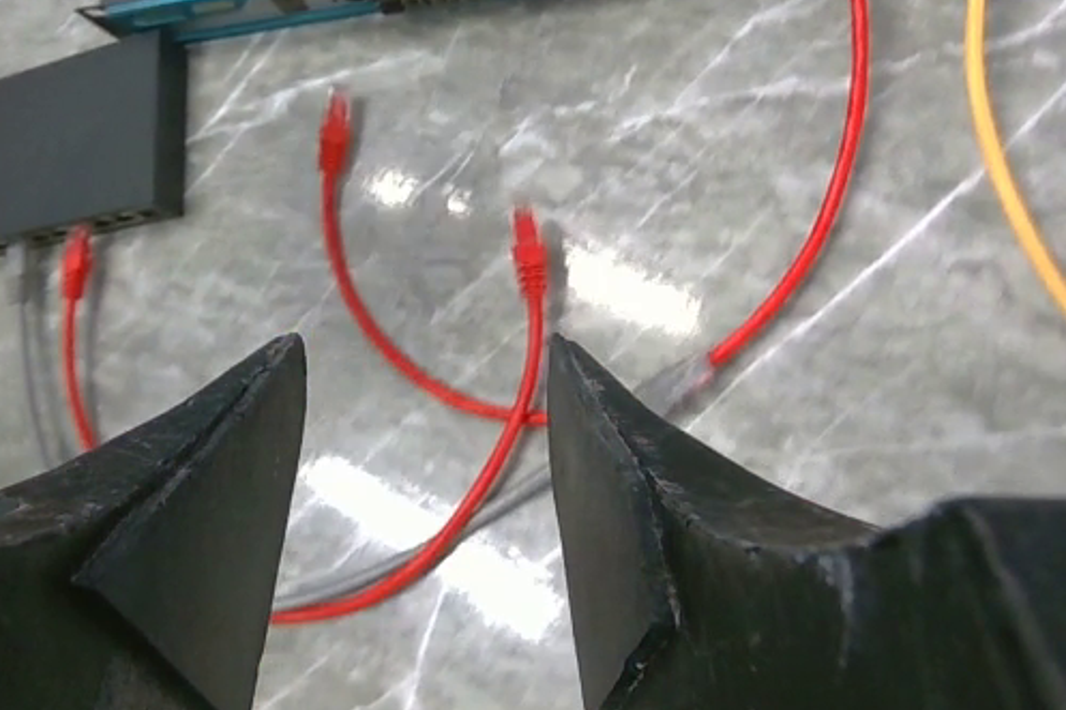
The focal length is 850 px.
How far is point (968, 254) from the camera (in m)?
0.305
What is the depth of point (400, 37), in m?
0.420
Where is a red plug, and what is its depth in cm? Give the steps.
Pixel: (337, 114)
Edges: (335, 93), (335, 174)
Size in pixels = 174 − 93 = 81 px
Physical size ≈ 4.0 cm
Distance from the camera = focal length × physical size / size in pixels = 850 × 4.0 / 81 = 42.0 cm
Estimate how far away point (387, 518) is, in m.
0.359
